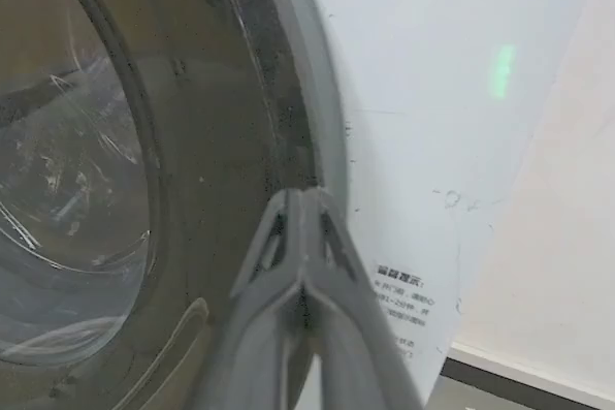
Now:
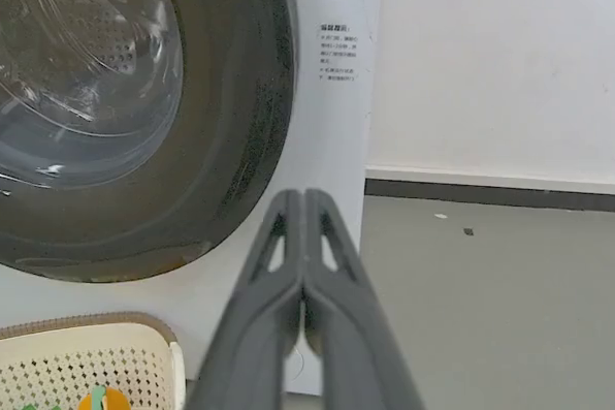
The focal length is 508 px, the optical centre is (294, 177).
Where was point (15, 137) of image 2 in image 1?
out of view
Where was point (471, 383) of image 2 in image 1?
out of view
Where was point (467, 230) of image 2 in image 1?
out of view
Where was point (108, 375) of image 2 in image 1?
out of view
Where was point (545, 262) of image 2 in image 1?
out of view
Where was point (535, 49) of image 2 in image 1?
out of view
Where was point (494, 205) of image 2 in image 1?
out of view
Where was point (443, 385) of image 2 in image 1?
out of view
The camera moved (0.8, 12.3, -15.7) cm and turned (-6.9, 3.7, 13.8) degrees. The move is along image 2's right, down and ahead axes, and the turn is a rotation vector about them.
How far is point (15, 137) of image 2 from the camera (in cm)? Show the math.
In image 1: out of view, so can't triangulate
Depth by eye ≈ 53.6 cm
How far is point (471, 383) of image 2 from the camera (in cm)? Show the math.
In image 1: out of view, so can't triangulate
Depth by eye ≈ 68.3 cm
